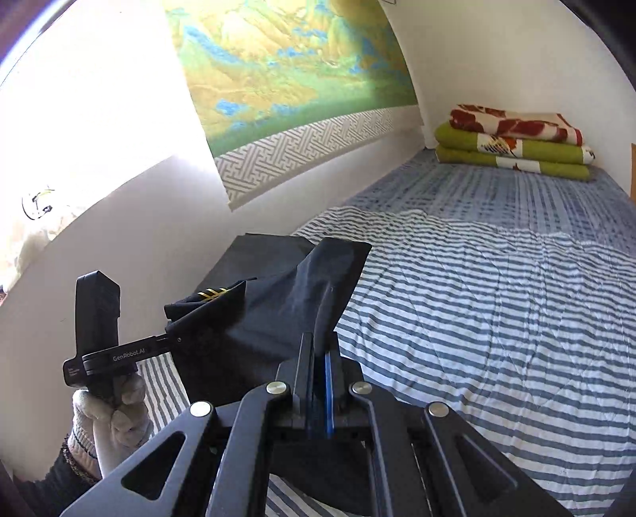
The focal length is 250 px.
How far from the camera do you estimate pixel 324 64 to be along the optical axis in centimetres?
67.0

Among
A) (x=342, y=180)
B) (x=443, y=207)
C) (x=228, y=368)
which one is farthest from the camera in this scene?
(x=342, y=180)

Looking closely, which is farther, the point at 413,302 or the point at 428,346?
the point at 413,302

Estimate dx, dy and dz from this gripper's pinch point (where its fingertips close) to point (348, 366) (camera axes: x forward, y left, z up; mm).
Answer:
(-39, -10, 0)

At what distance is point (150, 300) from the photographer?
526mm

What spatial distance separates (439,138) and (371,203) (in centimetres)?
62.8

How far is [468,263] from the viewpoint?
1.423 ft

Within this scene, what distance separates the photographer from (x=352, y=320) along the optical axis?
0.42m

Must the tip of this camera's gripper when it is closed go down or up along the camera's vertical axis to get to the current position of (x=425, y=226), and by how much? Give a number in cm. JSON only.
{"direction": "up", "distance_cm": 16.0}

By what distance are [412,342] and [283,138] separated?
64.8 cm

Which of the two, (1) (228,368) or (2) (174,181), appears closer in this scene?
(1) (228,368)

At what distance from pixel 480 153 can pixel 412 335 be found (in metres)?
1.07

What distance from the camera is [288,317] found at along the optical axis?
0.15 m

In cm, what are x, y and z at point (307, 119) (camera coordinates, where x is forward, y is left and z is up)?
(69.3, 4.1, 50.8)

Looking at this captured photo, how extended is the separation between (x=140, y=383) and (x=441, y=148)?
1433 mm

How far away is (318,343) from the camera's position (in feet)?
0.36

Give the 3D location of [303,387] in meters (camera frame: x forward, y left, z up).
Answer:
(0.077, 0.005, -0.039)

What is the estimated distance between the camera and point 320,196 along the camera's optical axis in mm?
850

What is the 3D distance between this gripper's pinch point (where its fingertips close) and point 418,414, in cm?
7.4

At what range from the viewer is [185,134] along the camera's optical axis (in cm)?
48.5

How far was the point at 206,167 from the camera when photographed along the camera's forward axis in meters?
0.55

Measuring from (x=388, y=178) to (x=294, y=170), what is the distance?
21.62 inches

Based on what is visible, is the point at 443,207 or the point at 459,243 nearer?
the point at 459,243

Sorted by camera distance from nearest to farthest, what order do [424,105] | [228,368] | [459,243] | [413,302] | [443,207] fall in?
[228,368] → [413,302] → [459,243] → [443,207] → [424,105]

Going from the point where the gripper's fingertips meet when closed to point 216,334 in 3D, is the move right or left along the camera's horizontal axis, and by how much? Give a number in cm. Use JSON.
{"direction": "left", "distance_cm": 7.4}

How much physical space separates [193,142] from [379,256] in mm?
556

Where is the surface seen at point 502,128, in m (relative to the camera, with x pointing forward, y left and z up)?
(0.738, -0.841, 0.665)
